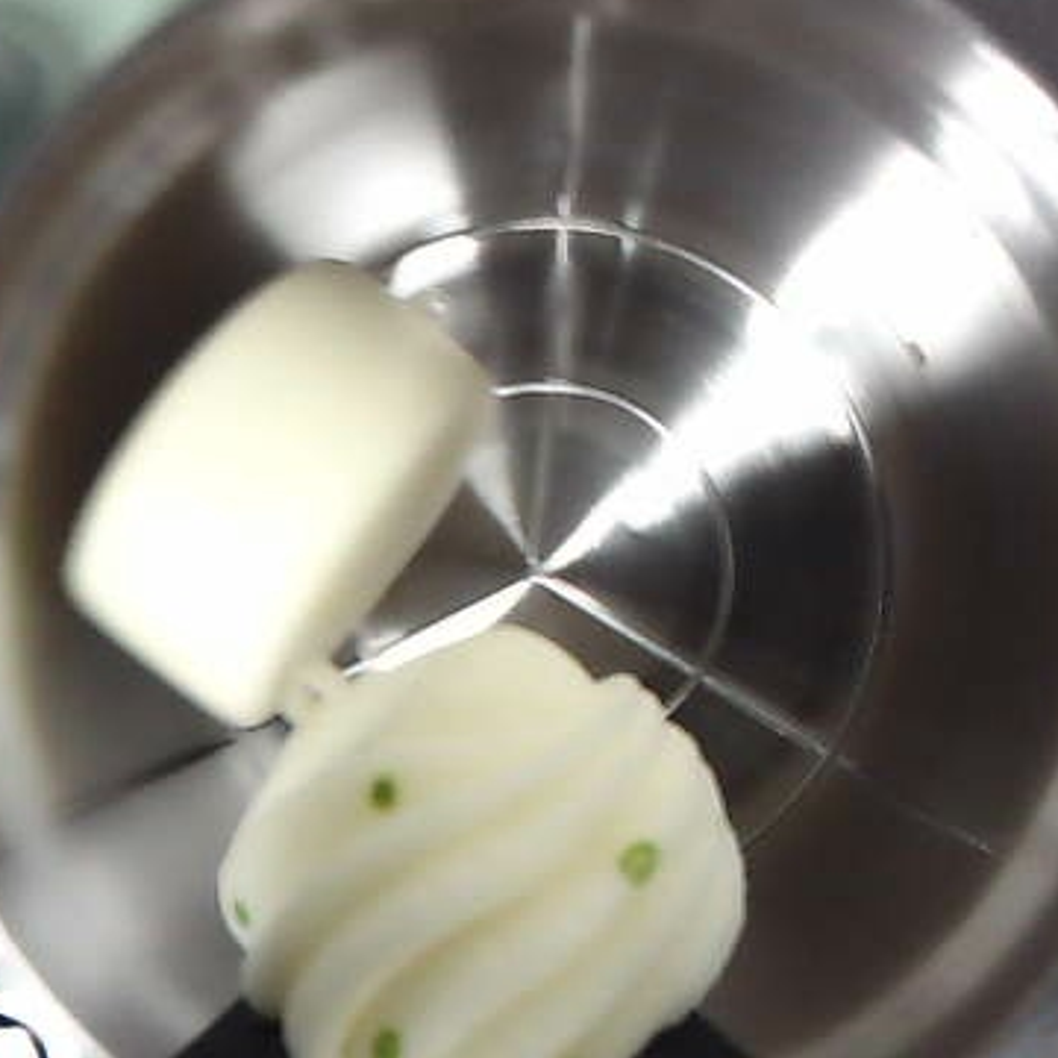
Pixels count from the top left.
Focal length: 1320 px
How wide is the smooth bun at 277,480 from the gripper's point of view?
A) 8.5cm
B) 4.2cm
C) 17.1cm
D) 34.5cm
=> B) 4.2cm
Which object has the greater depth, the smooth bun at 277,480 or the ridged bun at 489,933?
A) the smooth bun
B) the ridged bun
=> A) the smooth bun
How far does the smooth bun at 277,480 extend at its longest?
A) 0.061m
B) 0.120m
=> A) 0.061m
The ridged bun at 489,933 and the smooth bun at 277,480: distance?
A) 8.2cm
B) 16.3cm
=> A) 8.2cm
